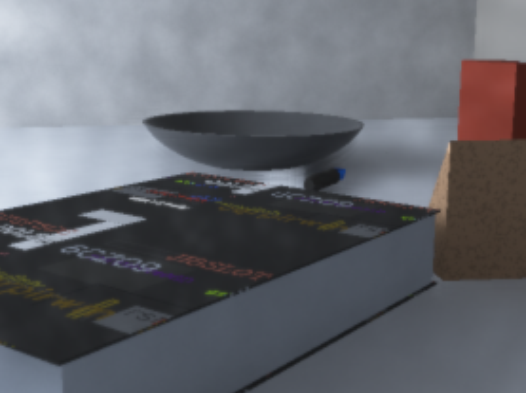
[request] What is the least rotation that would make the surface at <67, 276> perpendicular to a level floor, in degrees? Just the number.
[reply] 90
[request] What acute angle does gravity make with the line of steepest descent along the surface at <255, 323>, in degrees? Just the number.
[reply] 0
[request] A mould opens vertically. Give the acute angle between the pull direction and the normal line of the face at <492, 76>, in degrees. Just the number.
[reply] 90
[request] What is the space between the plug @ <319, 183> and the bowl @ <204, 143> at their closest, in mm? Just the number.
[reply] 21
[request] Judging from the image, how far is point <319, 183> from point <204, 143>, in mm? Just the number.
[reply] 93
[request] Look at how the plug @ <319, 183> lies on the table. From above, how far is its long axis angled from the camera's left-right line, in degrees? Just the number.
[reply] 61
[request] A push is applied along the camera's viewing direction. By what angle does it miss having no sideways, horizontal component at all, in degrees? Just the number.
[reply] 78
